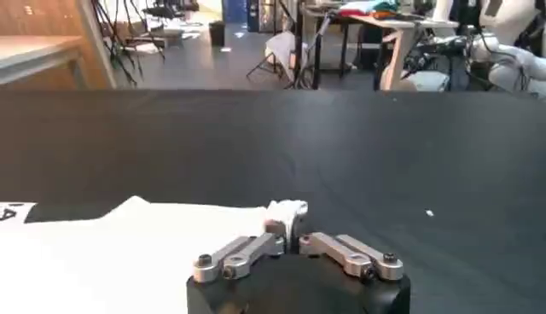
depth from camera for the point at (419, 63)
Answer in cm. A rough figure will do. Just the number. 173
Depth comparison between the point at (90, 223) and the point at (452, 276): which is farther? point at (90, 223)
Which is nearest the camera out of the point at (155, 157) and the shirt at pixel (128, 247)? shirt at pixel (128, 247)
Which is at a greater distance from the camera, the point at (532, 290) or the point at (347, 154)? point at (347, 154)
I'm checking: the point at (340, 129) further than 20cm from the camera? Yes.
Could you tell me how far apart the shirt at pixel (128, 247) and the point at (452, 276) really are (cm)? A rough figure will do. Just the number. 24
